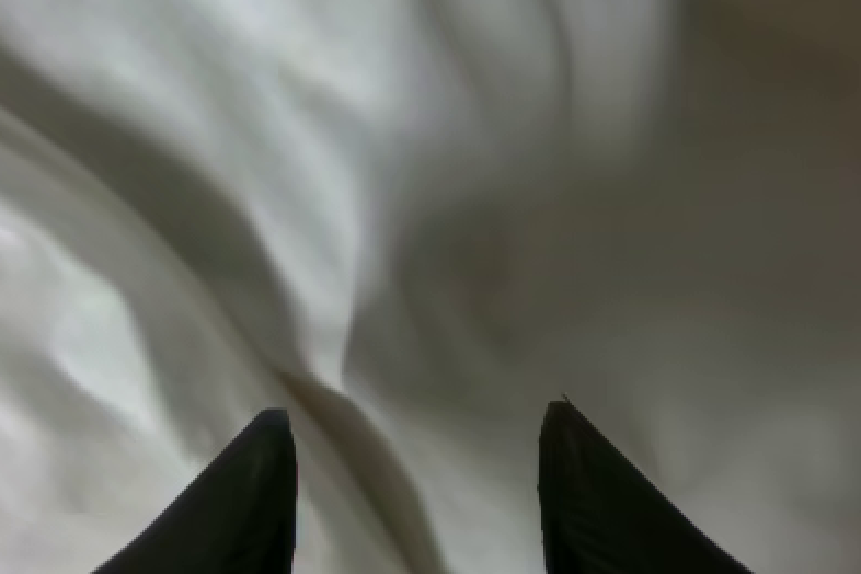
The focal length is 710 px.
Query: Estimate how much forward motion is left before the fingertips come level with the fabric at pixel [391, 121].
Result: About 4.1 cm along the axis.
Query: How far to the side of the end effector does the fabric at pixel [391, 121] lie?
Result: Looks like 0.4 cm left.
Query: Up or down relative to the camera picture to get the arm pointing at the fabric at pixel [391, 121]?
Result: Needs to go up.
